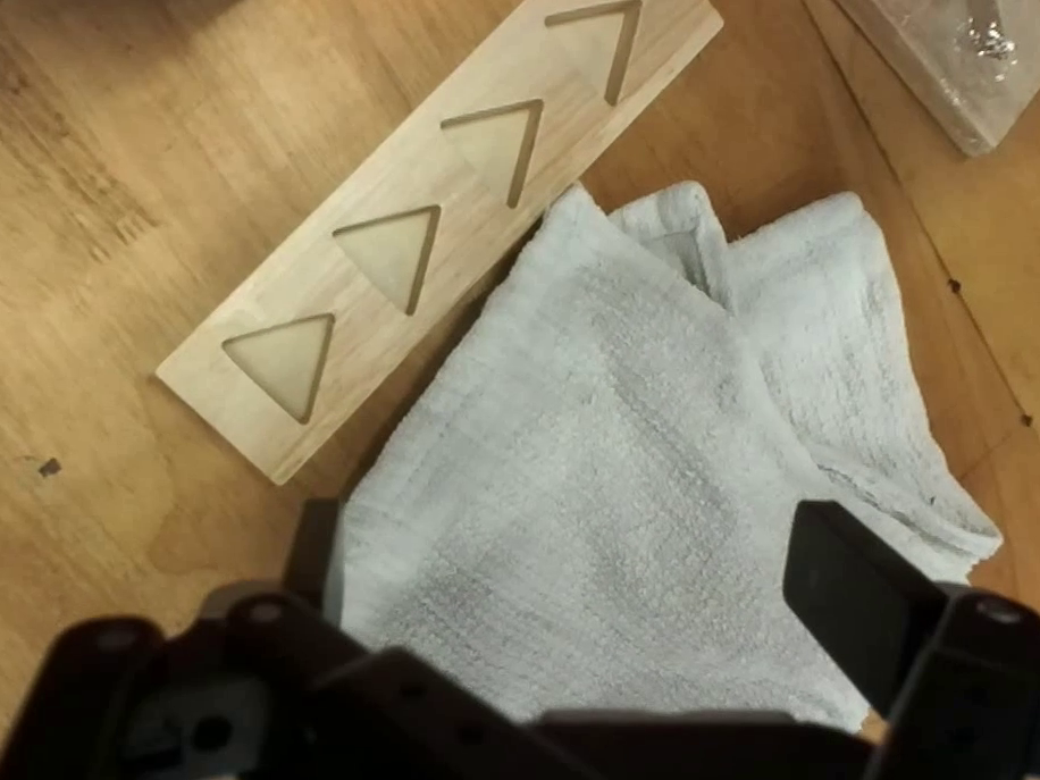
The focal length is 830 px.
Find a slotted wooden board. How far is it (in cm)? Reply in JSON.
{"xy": [517, 123], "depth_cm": 26.9}
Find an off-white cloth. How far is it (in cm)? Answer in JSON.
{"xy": [673, 390], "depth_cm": 29.7}
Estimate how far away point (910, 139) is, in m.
0.318
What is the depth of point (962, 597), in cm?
12.0
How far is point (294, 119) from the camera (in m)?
0.263
